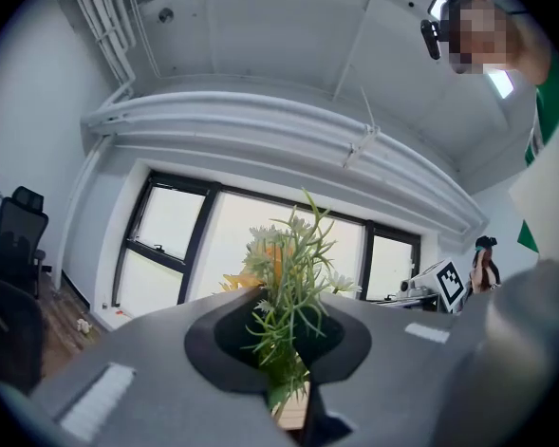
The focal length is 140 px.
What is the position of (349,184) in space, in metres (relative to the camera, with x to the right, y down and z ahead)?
(0.654, -0.356, 1.235)

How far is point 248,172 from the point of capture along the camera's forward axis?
44.90 inches

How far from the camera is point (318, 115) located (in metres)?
0.684

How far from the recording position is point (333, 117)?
68.6 cm

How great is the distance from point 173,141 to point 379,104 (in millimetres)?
2453

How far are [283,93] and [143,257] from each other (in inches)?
95.99

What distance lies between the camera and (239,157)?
45.79 inches

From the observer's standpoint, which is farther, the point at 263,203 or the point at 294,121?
the point at 263,203

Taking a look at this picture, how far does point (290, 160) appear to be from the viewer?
1194mm

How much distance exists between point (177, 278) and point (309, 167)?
163.7 cm

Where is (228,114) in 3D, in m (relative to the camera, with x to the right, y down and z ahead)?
(-0.337, -0.730, 0.775)

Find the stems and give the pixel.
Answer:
(288,358)

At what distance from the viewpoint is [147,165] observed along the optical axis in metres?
1.188

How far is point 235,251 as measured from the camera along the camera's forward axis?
4.396ft

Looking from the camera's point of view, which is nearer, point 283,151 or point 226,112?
point 226,112

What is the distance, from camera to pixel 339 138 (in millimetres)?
812

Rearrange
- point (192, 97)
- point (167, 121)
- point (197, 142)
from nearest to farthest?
point (192, 97) → point (167, 121) → point (197, 142)

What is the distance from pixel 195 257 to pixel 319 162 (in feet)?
4.572
